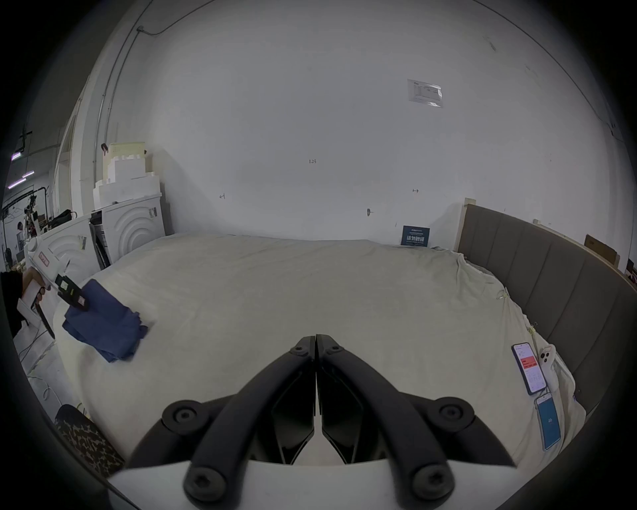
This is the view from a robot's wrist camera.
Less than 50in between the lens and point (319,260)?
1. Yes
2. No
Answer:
1. Yes
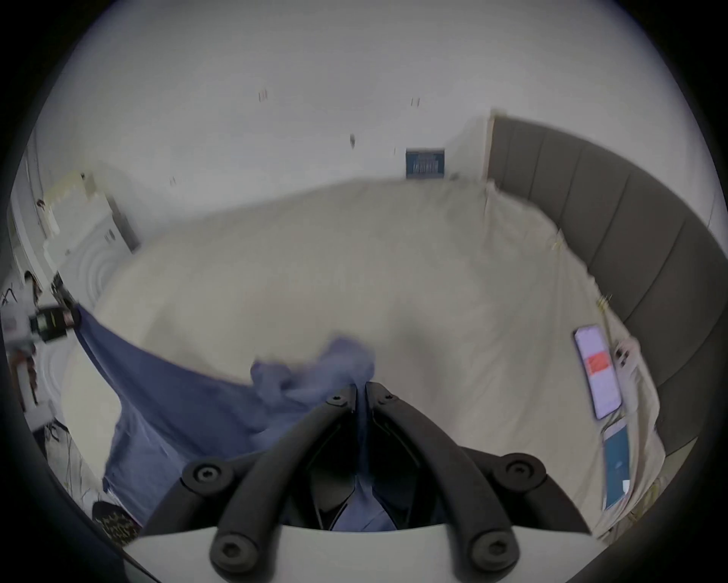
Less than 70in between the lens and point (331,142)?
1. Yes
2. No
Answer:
1. Yes
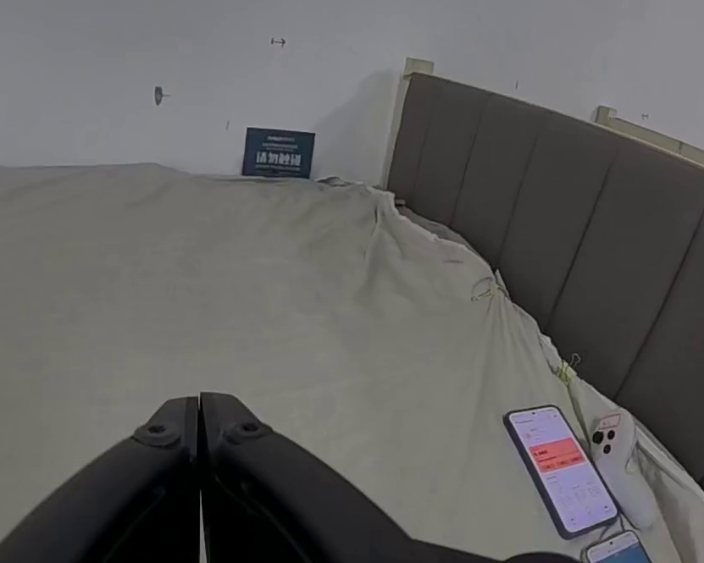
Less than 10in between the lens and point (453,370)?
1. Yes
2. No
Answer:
2. No
